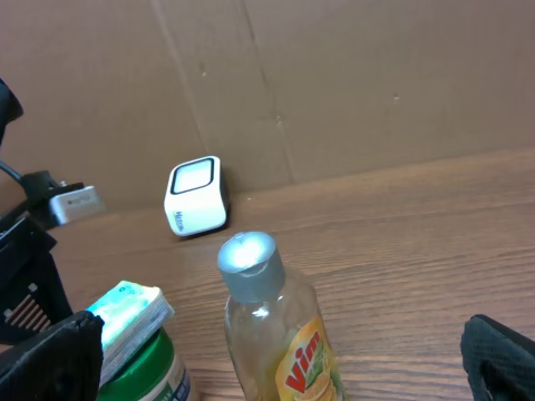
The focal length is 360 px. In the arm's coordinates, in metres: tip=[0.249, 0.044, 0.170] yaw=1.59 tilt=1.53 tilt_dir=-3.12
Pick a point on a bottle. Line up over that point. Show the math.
Bottle: at (276, 339)
Spot straight below the gripper: below the image
Gap right in the image ≈ -0.026 m
Gap up in the image ≈ 0.065 m
Image right, in the arm's axes = (cos(yaw), sin(yaw)) = (cos(1.59), sin(1.59)) = (-0.019, 1.000)
Image up, in the arm's axes = (-sin(yaw), cos(yaw)) = (-1.000, -0.019)
Move = gap right × image right + gap up × image up = -0.026 × (-0.019, 1.000) + 0.065 × (-1.000, -0.019) = (-0.065, -0.027) m
New position = tip + move = (0.249, 0.044) + (-0.065, -0.027) = (0.184, 0.017) m
Distance to move = √((-0.065)² + (-0.027)²) = 0.070 m
Lined up to begin with (within 0.02 m)? 0.070 ≥ 0.02, so no
